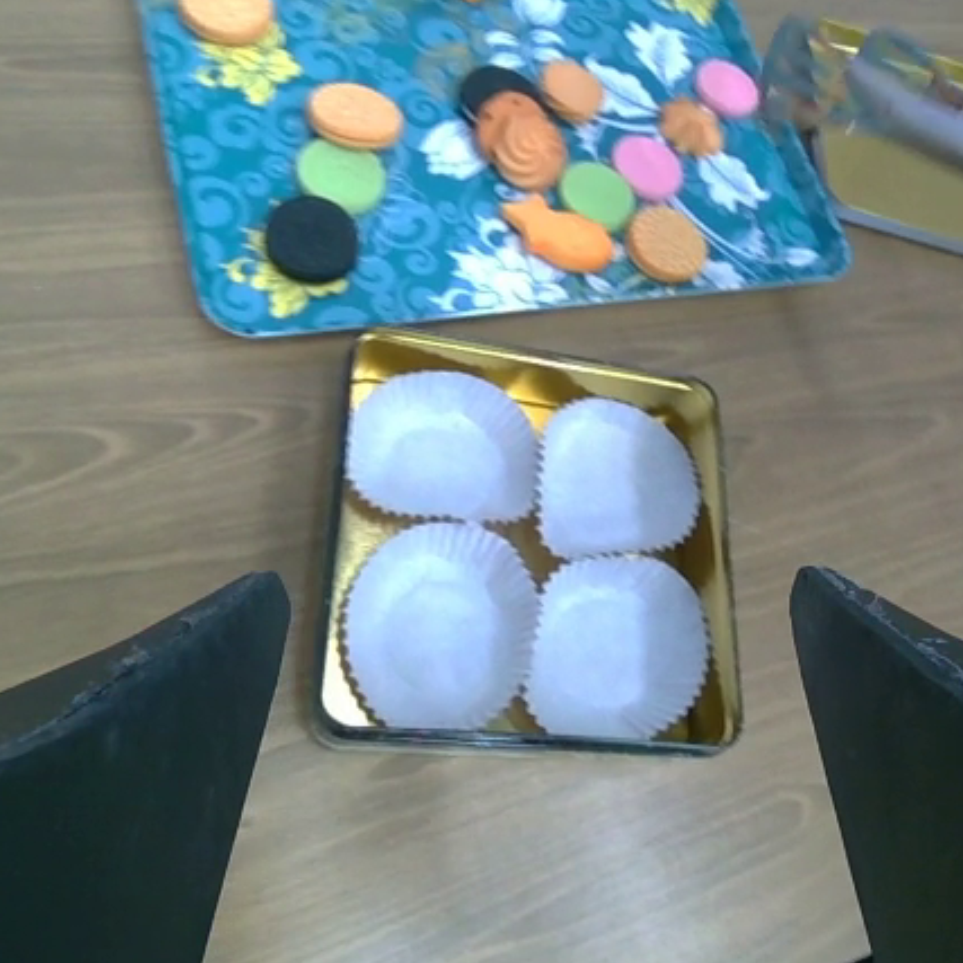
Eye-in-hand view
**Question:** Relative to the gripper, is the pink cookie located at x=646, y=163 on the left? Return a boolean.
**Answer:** False

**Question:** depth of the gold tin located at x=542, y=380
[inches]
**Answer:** 16.5 inches

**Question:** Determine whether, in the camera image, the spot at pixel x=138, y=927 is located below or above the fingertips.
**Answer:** Below

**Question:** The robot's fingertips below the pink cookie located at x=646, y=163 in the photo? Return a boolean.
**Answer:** True

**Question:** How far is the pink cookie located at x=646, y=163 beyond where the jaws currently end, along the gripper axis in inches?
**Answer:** 15.5 inches

